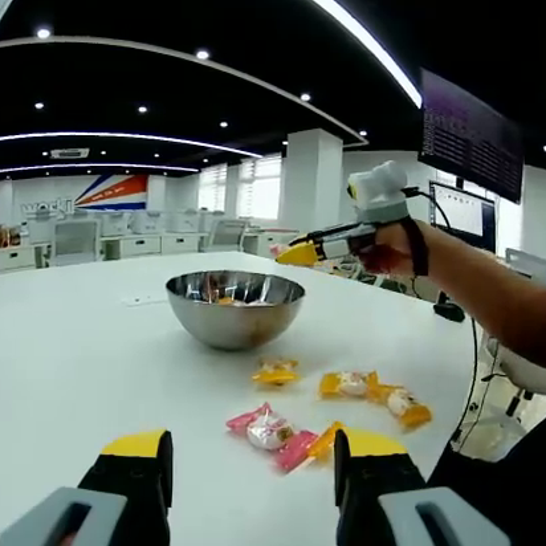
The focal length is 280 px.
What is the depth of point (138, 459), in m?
0.079
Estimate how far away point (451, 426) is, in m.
0.230
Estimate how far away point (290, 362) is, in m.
0.348
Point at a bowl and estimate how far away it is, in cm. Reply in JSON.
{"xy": [232, 310], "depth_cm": 31.2}
